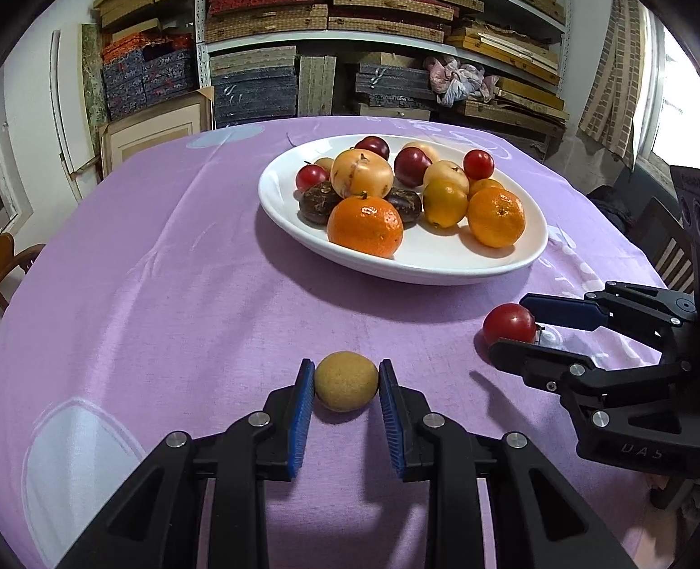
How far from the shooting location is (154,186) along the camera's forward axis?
303 mm

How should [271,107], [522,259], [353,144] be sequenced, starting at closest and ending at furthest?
[522,259] < [353,144] < [271,107]

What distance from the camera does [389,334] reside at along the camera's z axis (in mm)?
157

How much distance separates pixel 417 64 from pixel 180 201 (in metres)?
1.418

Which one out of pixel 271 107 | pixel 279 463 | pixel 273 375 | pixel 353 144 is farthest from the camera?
pixel 271 107

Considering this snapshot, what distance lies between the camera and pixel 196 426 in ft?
0.361

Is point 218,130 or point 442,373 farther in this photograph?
point 218,130

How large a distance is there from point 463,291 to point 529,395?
85 mm

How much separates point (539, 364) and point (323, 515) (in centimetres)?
11.5

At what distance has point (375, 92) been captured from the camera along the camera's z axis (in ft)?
3.479

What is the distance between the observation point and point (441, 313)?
169mm

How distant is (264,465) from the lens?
6.1 cm

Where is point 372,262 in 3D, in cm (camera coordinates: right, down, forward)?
(1.2, -1.1, 14.4)

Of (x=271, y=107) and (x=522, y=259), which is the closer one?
(x=522, y=259)

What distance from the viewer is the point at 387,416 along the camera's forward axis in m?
0.092

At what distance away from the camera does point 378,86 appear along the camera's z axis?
3.428 feet

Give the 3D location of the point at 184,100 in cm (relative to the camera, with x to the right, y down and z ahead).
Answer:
(-72.3, -82.4, 87.0)

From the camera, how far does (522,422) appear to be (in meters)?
0.117

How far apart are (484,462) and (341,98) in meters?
1.528

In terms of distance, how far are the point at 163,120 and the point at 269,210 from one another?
126.2 cm

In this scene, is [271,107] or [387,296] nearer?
[387,296]

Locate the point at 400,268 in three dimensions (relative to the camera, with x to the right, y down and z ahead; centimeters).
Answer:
(2.6, -0.8, 14.2)

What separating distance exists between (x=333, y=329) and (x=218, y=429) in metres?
0.084
